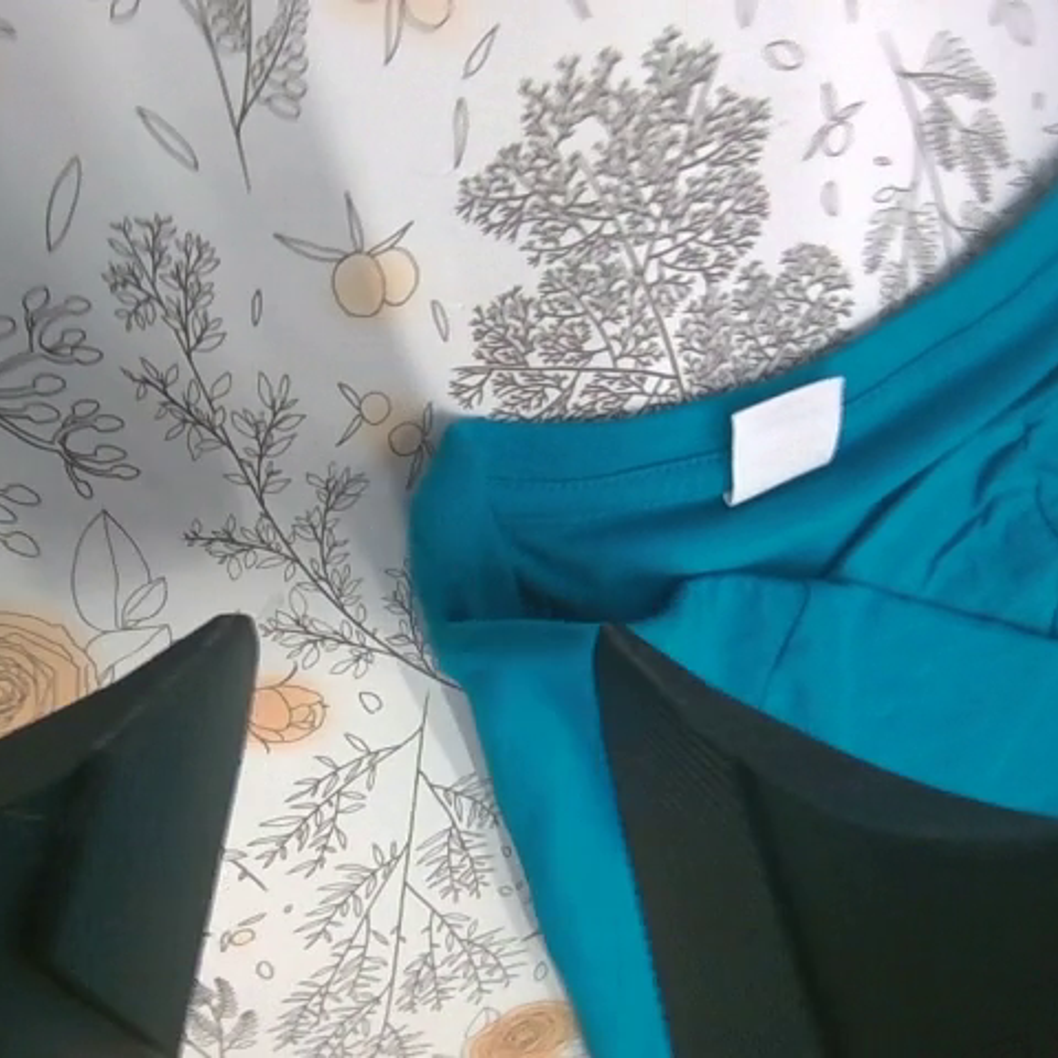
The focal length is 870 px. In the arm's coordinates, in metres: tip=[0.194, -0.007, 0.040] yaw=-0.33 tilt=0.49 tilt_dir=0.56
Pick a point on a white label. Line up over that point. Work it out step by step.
White label: pixel (785, 435)
Spot straight below the gripper: (370, 558)
Error right in the image ≈ 0.088 m
Error up in the image ≈ 0.021 m
Image right, in the arm's axes = (cos(yaw), sin(yaw)) = (cos(-0.33), sin(-0.33)) = (0.946, -0.324)
Image up, in the arm's axes = (-sin(yaw), cos(yaw)) = (0.324, 0.946)
Move = error right · image right + error up · image up = 0.088 · (0.946, -0.324) + 0.021 · (0.324, 0.946) = (0.090, -0.009) m
New position = tip + move = (0.194, -0.007) + (0.090, -0.009) = (0.284, -0.016) m
Distance to move = √(0.090² + (-0.009)²) = 0.090 m
Lined up to begin with (within 0.02 m)? 0.090 ≥ 0.02, so no
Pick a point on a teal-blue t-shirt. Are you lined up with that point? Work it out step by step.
Teal-blue t-shirt: pixel (929, 605)
Spot straight below the gripper: (370, 558)
Error right in the image ≈ 0.148 m
Error up in the image ≈ -0.035 m
Image right, in the arm's axes = (cos(yaw), sin(yaw)) = (cos(-0.33), sin(-0.33)) = (0.946, -0.324)
Image up, in the arm's axes = (-sin(yaw), cos(yaw)) = (0.324, 0.946)
Move = error right · image right + error up · image up = 0.148 · (0.946, -0.324) + (-0.035) · (0.324, 0.946) = (0.129, -0.081) m
New position = tip + move = (0.194, -0.007) + (0.129, -0.081) = (0.323, -0.088) m
Distance to move = √(0.129² + (-0.081)²) = 0.152 m
Lined up (within 0.02 m)? 0.152 ≥ 0.02, so no
